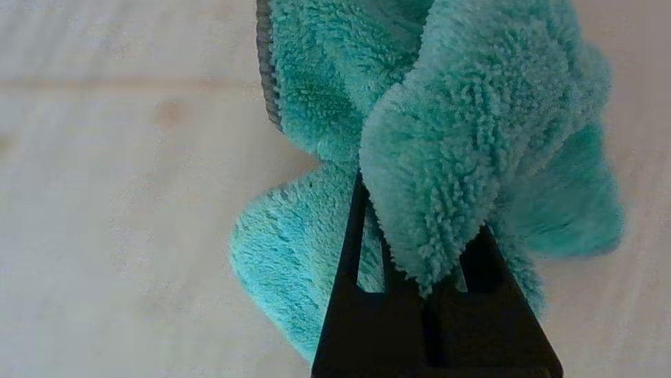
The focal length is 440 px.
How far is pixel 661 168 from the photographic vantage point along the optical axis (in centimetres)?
12.8

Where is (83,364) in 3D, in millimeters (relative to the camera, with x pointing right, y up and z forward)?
(-81, -57, 152)

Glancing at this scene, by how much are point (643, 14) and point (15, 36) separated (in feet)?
0.711

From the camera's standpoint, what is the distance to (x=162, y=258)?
151 mm

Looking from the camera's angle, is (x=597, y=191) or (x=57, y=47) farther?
(x=57, y=47)

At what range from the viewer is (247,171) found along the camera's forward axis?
0.149 m

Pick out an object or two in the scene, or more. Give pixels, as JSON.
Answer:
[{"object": "teal fluffy cloth", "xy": [442, 97]}]

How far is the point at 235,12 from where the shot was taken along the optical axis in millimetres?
154

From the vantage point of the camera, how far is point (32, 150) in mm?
161

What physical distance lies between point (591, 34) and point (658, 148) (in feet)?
0.139

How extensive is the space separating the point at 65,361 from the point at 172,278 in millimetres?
44

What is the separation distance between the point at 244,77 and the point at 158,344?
91mm

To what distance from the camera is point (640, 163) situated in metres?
0.129

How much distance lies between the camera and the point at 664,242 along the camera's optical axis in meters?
0.126

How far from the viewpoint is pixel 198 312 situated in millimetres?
147

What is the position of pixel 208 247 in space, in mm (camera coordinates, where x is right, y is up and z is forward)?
(-41, -19, 148)
